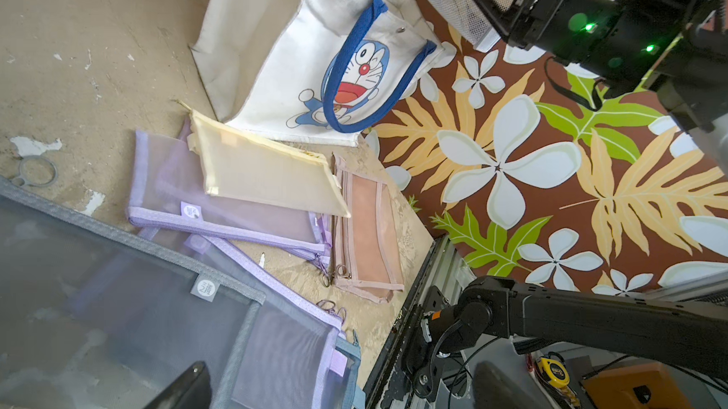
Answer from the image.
Estimate the camera's range to the grey pouch located at 73,284. Measure in millimeters. Answer: 212 millimeters
to reach the grey pouch located at 73,284 do the jaws go right? Answer: No
